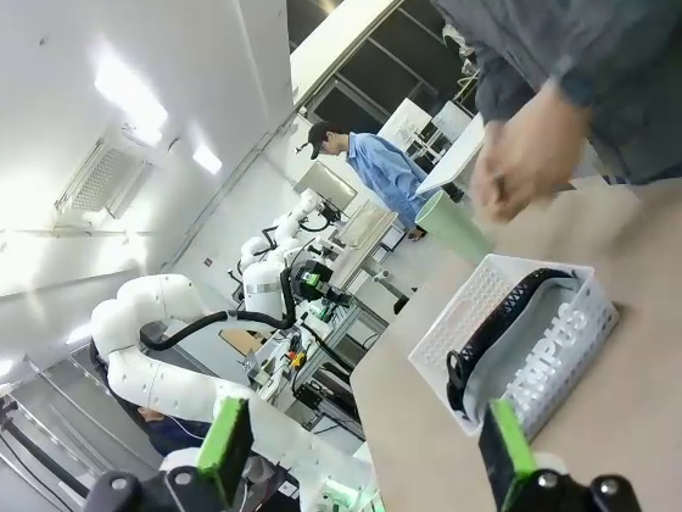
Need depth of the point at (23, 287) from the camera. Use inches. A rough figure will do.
roughly 99 inches
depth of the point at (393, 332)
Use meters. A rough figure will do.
roughly 1.07 meters
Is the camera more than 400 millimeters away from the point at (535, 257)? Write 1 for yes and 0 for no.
1
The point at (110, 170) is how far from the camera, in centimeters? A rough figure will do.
roughly 265 centimeters
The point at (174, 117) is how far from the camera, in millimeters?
roughly 3083 millimeters
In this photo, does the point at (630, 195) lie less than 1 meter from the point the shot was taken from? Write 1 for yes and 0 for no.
1
